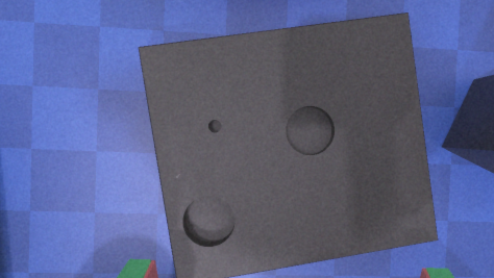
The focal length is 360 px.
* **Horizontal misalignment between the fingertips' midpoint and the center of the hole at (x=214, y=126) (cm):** 4.7
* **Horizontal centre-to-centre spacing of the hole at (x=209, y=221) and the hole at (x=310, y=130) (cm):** 4.5
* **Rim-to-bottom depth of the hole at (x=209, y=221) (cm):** 0.6
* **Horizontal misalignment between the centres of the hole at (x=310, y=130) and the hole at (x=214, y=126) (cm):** 3.2
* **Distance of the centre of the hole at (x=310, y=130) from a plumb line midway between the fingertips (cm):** 4.2
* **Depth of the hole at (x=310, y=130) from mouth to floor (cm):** 0.5
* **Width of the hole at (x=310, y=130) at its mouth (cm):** 1.7
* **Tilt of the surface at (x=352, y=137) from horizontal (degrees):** 0
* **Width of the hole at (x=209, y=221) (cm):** 1.7
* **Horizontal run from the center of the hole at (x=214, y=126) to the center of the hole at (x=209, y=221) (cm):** 3.1
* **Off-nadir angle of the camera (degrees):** 1
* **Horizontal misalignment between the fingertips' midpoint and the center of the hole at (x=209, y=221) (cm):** 2.6
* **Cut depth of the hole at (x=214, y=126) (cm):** 0.4
